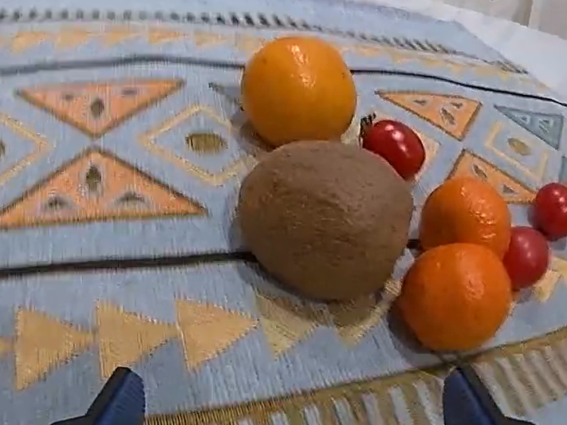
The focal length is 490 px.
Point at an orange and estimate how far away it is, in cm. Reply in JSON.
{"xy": [297, 88], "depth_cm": 20.3}
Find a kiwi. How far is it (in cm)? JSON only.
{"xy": [323, 210], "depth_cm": 15.4}
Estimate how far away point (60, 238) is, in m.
0.16
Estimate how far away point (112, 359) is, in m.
0.14
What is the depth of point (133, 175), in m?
0.19
